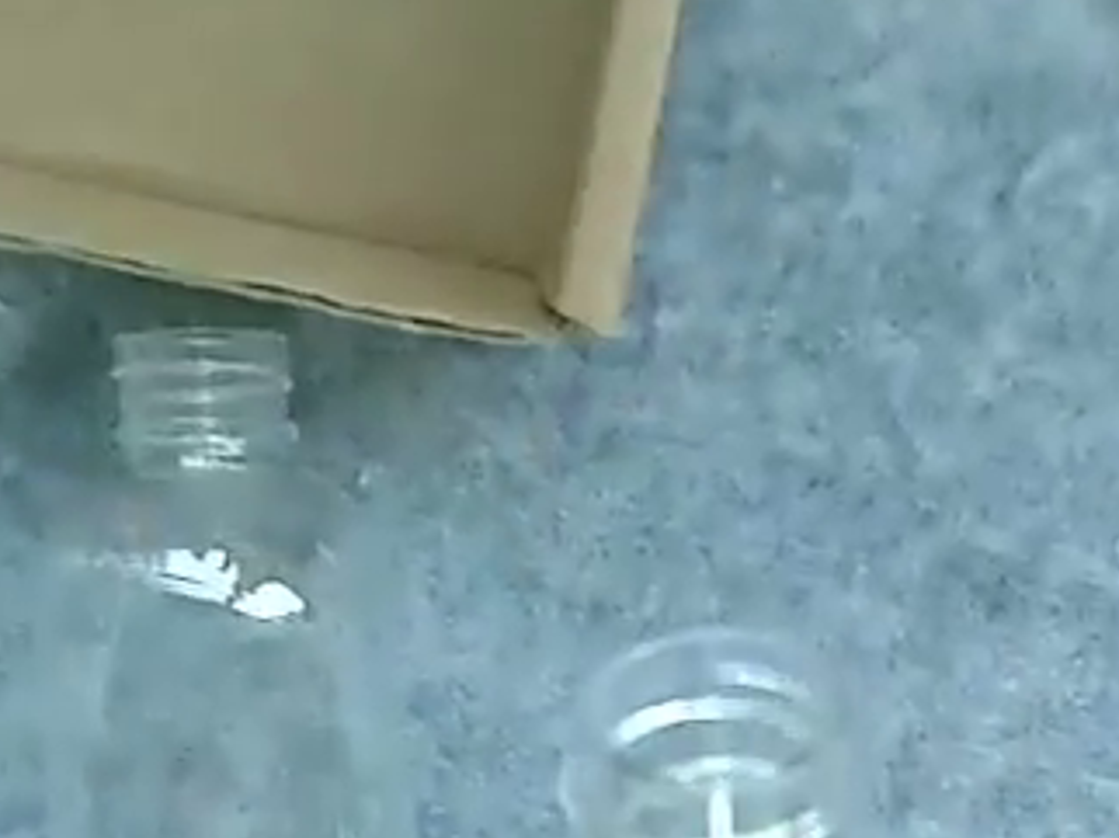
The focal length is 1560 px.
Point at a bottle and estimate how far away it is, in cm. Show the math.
Pixel: (234, 815)
Edges: (52, 758), (403, 737)
Size in the image = sqrt((403 - 52)^2 + (758 - 737)^2) = 352 px
True size: about 4.6 cm
Depth = focal length * true size / size in the image = 1560 * 4.6 / 352 = 20.4 cm
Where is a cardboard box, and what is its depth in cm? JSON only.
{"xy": [342, 60], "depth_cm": 18.3}
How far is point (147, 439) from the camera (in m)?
0.20
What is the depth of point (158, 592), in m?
0.20
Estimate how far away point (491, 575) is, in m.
0.20
